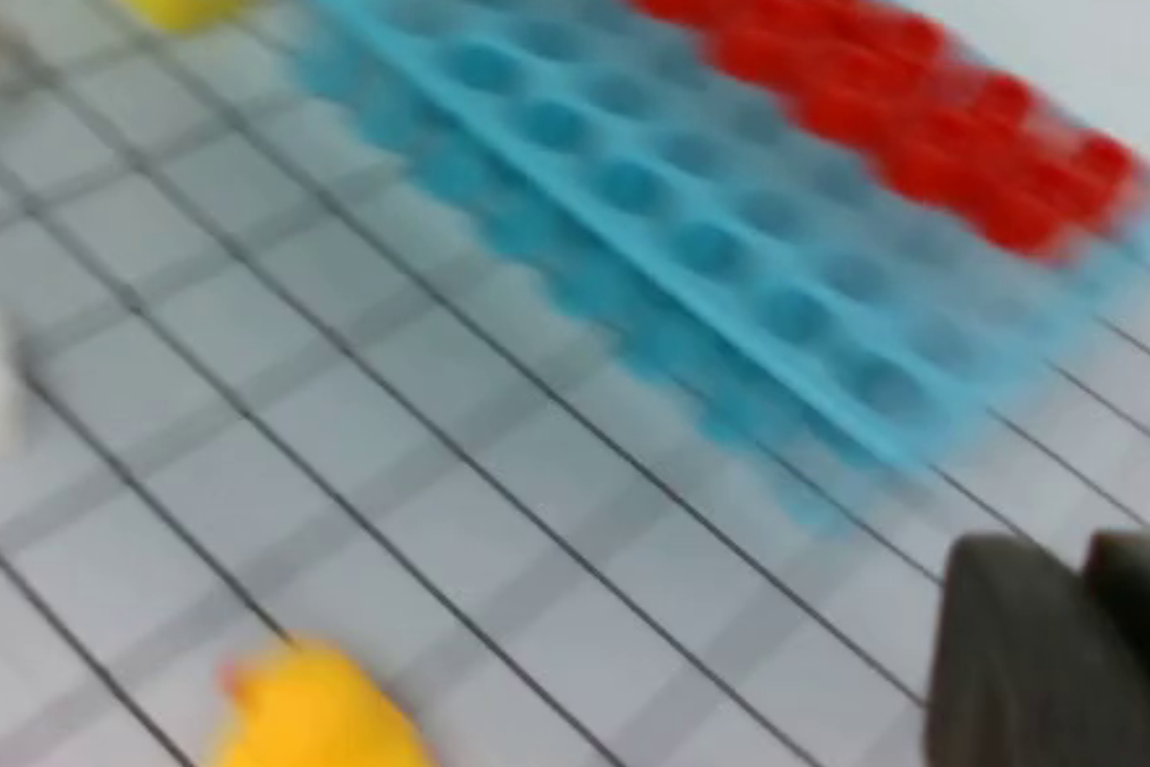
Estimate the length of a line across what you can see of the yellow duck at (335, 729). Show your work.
Actual size ≈ 4.5 cm
Opposite edges: (228, 729), (413, 729)
Apparent size = 413 − 228 = 185 px
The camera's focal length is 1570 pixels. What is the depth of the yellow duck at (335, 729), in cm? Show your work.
Distance from the camera = focal length × actual size / apparent size = 1570 × 4.5 / 185 = 38.2 cm
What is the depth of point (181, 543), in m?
0.414
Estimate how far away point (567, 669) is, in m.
0.413
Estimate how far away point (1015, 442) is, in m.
0.516
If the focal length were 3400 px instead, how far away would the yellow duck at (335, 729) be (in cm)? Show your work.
Distance from the camera = focal length × actual size / apparent size = 3400 × 4.5 / 185 = 82.7 cm
